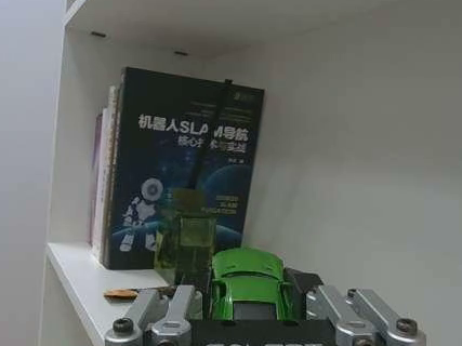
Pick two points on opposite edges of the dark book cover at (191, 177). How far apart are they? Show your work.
Real size ≈ 19.4 cm
Edges: (115, 167), (249, 185)
Size in the image = sqrt((249 - 115)^2 + (185 - 167)^2) = 135 px
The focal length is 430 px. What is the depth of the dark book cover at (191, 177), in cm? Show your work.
Distance = focal length * real size / size in the image = 430 * 19.4 / 135 = 61.8 cm
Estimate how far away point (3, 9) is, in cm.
96.8
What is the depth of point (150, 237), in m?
0.59
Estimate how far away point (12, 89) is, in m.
0.99
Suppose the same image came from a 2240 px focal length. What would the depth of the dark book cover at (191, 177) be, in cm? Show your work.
Distance = focal length * real size / size in the image = 2240 * 19.4 / 135 = 321.9 cm
